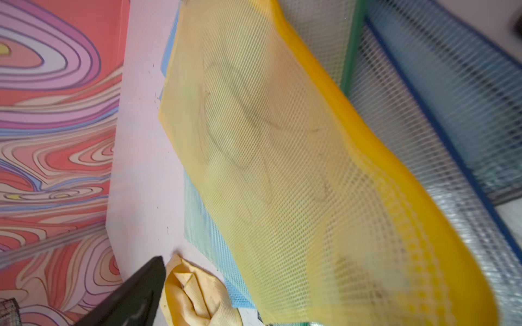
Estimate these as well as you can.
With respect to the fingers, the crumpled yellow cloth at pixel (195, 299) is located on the left.
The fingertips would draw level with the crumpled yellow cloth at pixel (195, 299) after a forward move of 12 cm.
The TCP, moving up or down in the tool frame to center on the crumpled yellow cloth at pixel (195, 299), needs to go 25 cm down.
